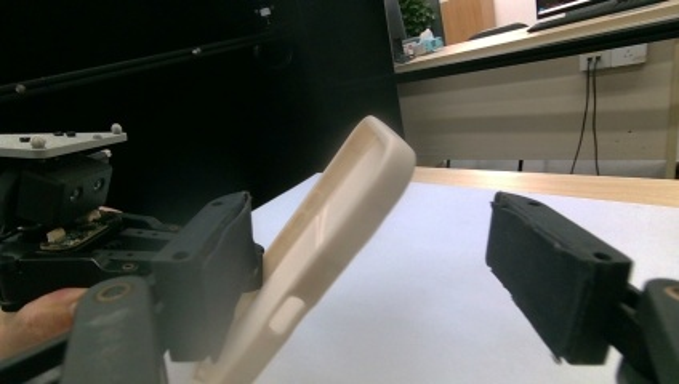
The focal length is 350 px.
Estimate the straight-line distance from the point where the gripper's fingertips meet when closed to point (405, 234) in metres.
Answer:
0.295

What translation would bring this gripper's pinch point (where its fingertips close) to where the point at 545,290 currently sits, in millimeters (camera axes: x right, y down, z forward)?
(37, 16, -35)

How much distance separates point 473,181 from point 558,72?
40.19 inches

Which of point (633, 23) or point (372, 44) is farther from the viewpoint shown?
point (372, 44)

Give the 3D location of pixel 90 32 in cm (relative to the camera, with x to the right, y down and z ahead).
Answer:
(-76.9, -49.1, 106.9)

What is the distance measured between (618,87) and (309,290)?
4.758 ft

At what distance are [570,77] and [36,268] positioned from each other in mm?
1494

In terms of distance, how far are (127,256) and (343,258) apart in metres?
0.133

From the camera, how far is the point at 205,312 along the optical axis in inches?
2.89

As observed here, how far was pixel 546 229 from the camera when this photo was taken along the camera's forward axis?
7.9 centimetres

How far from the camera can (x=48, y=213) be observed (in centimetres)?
17.5

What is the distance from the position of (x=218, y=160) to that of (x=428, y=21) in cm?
398.0

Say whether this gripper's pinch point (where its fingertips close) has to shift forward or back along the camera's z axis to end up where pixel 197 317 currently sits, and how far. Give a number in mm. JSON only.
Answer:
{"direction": "back", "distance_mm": 39}

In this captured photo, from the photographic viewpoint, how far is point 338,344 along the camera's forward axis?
27.7 cm

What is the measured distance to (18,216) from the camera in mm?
175

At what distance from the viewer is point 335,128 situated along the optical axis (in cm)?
165.1

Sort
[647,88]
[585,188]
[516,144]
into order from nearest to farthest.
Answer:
[585,188] < [647,88] < [516,144]

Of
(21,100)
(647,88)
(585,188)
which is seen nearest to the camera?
(585,188)

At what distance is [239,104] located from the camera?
1.448 meters

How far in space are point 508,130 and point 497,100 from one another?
13.7 cm

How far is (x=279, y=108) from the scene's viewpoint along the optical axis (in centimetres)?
158.4

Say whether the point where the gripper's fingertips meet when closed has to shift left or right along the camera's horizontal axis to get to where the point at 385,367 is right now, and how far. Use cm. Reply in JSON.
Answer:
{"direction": "right", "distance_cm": 2.4}

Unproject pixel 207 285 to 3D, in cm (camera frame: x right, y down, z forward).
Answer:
(-2.8, 2.0, 7.3)

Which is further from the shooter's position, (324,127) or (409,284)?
(324,127)

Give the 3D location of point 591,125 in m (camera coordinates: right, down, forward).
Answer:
(0.909, -0.236, 1.241)

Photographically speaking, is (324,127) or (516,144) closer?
(516,144)

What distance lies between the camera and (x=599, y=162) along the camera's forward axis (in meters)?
1.290
